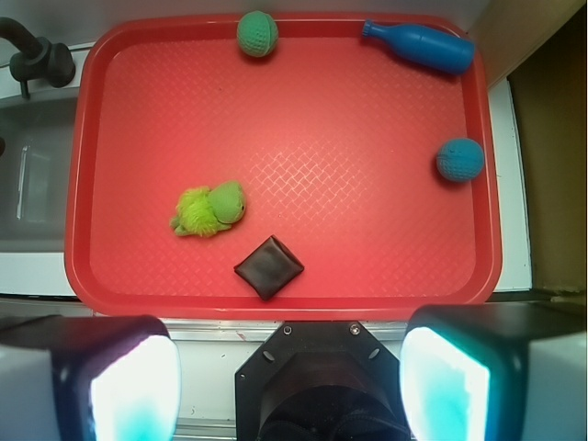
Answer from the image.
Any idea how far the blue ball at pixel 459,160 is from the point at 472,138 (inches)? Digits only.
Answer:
2.2
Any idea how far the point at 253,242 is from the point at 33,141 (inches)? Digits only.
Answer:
10.2
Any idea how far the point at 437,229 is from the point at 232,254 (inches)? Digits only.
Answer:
7.8
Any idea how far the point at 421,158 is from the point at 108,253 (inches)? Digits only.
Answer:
12.6
